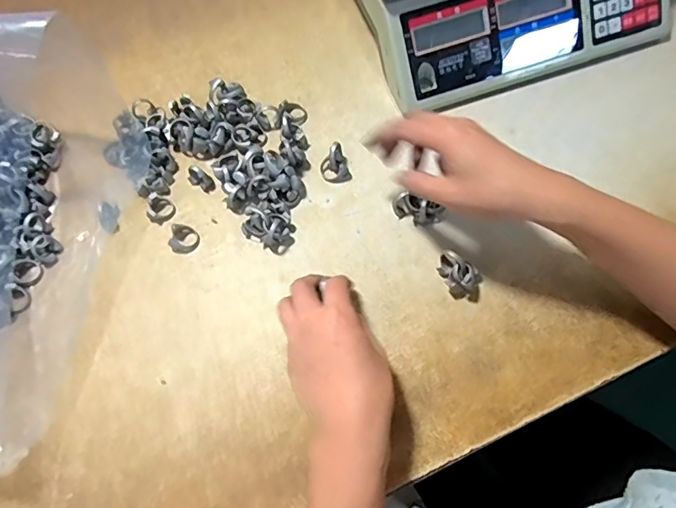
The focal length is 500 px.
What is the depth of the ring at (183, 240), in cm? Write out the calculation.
Opposite edges: (168, 241), (200, 241)
Actual span ≈ 2.7 cm
Span in the image = 200 − 168 = 32 px
Distance = focal length × actual span ÷ span in the image = 500 × 2.7 ÷ 32 = 42.2 cm
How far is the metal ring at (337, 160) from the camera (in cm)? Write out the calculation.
Opposite edges: (336, 141), (336, 183)
Actual span ≈ 3.8 cm
Span in the image = 183 − 141 = 42 px
Distance = focal length × actual span ÷ span in the image = 500 × 3.8 ÷ 42 = 45.2 cm
